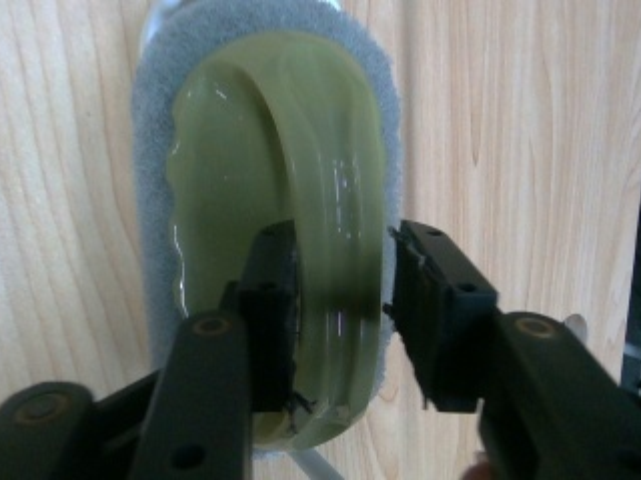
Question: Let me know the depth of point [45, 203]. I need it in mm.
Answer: about 128 mm

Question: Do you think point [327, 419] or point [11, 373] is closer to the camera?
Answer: point [327, 419]

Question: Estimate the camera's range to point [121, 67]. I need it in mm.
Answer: about 133 mm

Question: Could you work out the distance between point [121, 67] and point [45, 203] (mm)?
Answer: about 48 mm

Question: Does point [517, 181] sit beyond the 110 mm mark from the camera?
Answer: yes

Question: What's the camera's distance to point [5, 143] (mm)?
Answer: about 120 mm

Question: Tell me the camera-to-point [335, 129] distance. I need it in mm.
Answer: about 89 mm

